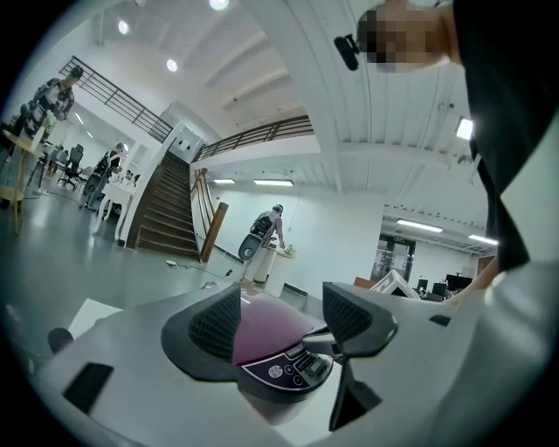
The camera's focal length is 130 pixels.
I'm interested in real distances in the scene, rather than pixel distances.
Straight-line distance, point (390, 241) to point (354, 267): 307 cm.
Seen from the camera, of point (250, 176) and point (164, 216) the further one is point (250, 176).
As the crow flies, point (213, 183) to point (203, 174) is 164 cm.
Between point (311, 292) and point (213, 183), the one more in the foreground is point (311, 292).
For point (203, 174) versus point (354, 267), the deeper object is point (203, 174).
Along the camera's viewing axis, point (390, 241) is 398 cm out.
